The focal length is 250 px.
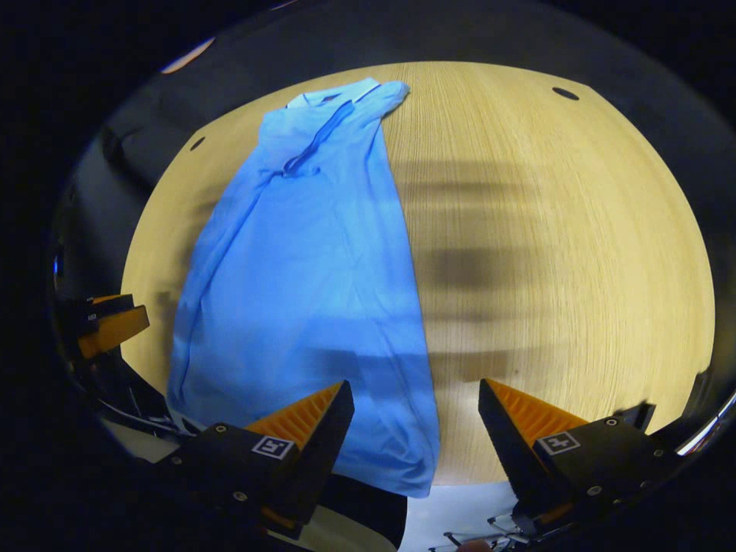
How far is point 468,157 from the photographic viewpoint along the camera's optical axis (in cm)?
20.8

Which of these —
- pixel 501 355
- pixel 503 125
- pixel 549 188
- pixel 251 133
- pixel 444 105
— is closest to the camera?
pixel 501 355

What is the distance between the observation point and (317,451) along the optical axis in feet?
0.259

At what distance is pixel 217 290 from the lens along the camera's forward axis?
0.221 metres

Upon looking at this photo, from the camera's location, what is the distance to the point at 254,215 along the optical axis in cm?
24.2

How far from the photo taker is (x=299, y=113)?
29.7 cm

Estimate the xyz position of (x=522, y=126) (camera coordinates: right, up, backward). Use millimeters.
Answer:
(179, 217, -207)

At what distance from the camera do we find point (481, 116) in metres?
0.226

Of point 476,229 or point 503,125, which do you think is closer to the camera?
point 476,229

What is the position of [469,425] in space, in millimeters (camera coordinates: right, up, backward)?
(70, -127, -140)

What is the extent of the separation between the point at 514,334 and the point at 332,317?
0.457 feet

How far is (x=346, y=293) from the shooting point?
0.194 metres

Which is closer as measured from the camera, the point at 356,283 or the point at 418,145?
the point at 356,283

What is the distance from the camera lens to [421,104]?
257 millimetres

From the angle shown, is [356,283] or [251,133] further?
[251,133]

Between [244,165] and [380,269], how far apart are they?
0.281m

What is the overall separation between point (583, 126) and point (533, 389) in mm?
398

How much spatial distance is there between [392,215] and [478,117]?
0.202m

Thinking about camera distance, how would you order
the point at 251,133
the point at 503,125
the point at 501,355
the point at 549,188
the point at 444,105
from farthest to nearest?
the point at 251,133
the point at 444,105
the point at 503,125
the point at 549,188
the point at 501,355

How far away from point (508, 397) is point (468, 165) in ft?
0.738

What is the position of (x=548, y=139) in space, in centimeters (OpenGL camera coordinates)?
(20.4, 19.1, -19.2)

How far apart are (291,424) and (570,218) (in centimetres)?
26.7

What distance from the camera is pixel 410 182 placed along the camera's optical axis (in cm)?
21.5
